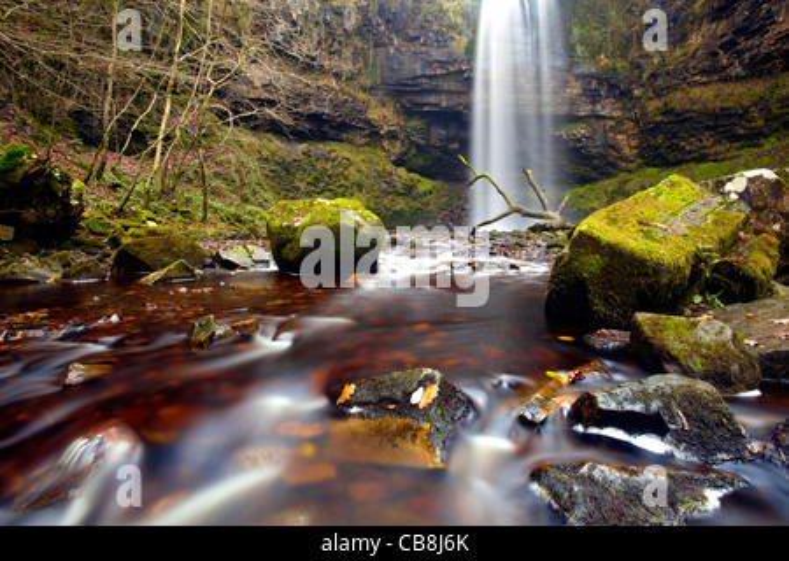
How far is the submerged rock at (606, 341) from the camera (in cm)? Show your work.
Edges: (583, 341), (630, 341)
Actual size ≈ 39.1 cm
Apparent size = 630 − 583 = 47 px
Focal length ≈ 360 px
Distance = focal length × actual size ÷ apparent size = 360 × 39.1 ÷ 47 = 299.5 cm
